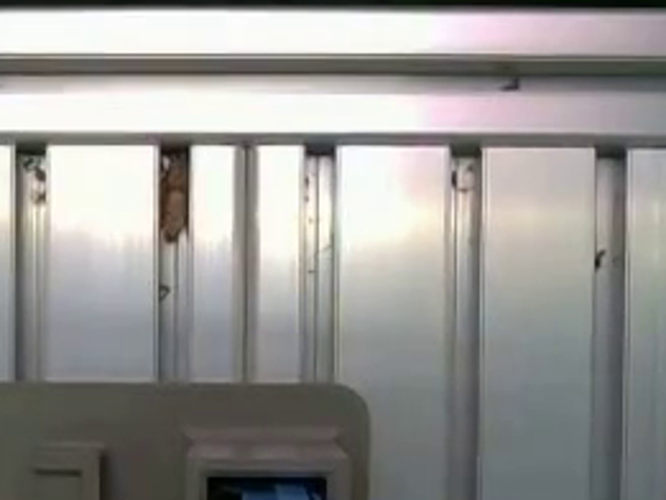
Question: Is the camera more than 600 millimeters away from pixel (118, 386)? Reply YES or NO.
Answer: NO

Question: camera to pixel (432, 256) distance pls
Reply in plain English.
Answer: The distance between the lens and pixel (432, 256) is 286 millimeters.

Question: Estimate how far from the lens pixel (526, 450) is. Reply in plain English.
Answer: The depth of pixel (526, 450) is 285 millimeters.

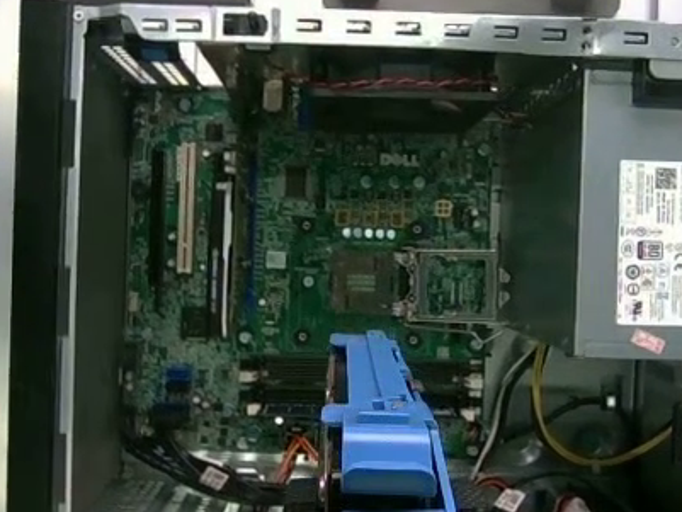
Question: Is the camera more than 200 millimeters away from pixel (545, 288)? Reply YES or NO.
Answer: YES

Question: camera to pixel (113, 131) distance pls
Reply in plain English.
Answer: The distance between the lens and pixel (113, 131) is 388 millimeters.

Question: Estimate how far from the lens pixel (647, 256) is. Reply in plain English.
Answer: The depth of pixel (647, 256) is 318 millimeters.

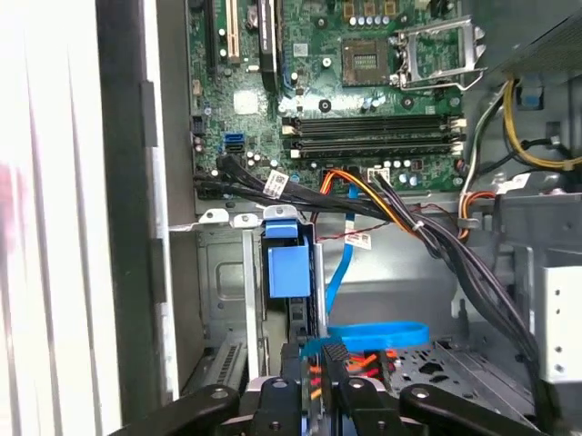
Question: Is the camera more than 300 millimeters away from pixel (296, 376)? Reply YES or NO.
Answer: NO

Question: camera to pixel (468, 176) distance pls
Reply in plain English.
Answer: The distance between the lens and pixel (468, 176) is 320 millimeters.

Question: Estimate how far from the lens pixel (315, 252) is. Reply in plain English.
Answer: The depth of pixel (315, 252) is 199 millimeters.

